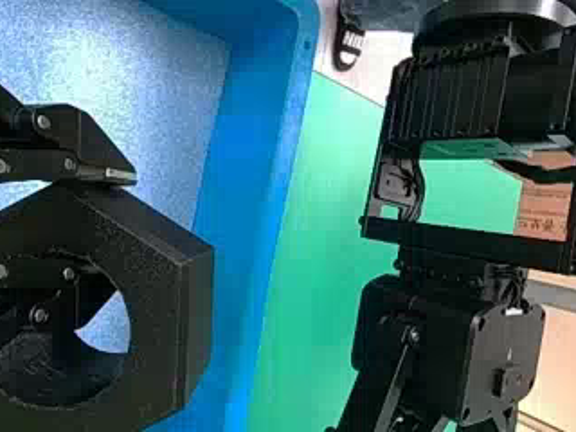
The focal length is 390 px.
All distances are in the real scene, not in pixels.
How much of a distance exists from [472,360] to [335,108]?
35.2cm

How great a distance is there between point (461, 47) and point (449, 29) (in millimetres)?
12

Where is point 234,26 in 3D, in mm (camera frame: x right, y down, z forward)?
(-41, -148, 302)

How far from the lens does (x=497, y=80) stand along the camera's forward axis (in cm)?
16.0

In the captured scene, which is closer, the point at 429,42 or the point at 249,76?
the point at 429,42

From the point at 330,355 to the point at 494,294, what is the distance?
37.0cm

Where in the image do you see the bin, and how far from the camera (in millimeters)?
(254, 162), 290 millimeters

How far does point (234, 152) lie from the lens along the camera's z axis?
0.310 meters

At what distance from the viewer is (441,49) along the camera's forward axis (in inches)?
7.06

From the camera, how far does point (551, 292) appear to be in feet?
6.364

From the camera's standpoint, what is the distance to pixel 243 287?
284 mm

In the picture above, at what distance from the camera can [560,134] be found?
143 millimetres

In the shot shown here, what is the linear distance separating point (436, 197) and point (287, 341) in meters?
0.370

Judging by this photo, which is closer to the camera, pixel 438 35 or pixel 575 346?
pixel 438 35

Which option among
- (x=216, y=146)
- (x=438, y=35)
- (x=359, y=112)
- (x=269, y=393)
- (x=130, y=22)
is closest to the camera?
(x=438, y=35)

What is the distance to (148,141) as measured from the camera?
1.006ft

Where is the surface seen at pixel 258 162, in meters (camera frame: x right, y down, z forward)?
(-0.022, -0.039, 0.288)

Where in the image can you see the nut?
(152,297)

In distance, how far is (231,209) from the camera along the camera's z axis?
0.305 metres
